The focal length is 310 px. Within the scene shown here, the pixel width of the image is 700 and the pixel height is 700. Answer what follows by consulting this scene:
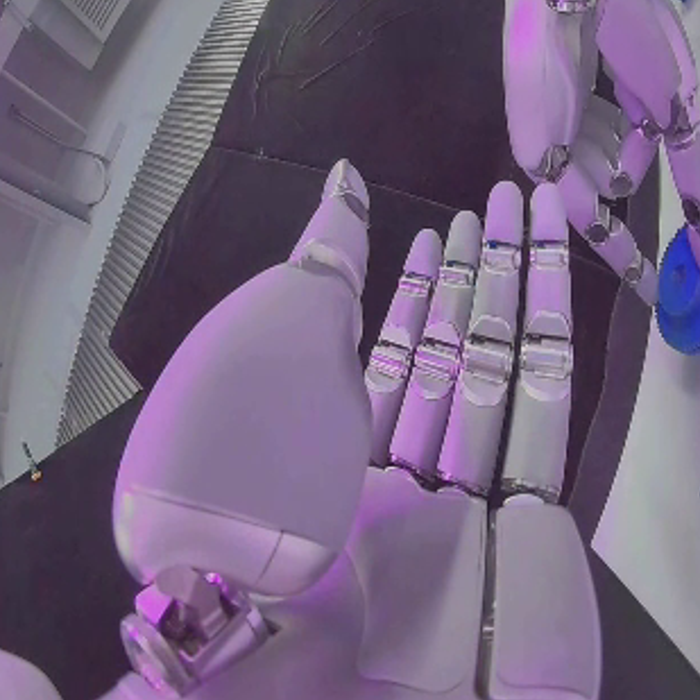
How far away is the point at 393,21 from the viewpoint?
0.72 meters

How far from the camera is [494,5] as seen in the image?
619 mm

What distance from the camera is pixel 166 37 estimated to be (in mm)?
1070

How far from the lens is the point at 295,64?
32.01 inches

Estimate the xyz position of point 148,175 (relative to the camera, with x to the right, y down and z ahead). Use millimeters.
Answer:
(-888, -589, 1064)

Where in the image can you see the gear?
(696, 291)

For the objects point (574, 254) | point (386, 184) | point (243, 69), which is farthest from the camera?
point (243, 69)

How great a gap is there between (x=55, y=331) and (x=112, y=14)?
1.48 metres

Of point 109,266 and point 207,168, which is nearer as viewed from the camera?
point 207,168

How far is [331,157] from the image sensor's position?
759 millimetres

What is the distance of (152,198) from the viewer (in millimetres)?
1037

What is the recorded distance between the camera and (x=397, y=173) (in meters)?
0.71

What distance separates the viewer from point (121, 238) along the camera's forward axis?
1089 mm

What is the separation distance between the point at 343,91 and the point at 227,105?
470 millimetres

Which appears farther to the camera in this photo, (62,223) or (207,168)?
(62,223)

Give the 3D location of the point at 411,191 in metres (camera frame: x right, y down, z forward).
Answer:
(0.153, -0.304, 0.695)

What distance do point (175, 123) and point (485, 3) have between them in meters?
1.27

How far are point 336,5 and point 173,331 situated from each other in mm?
1040
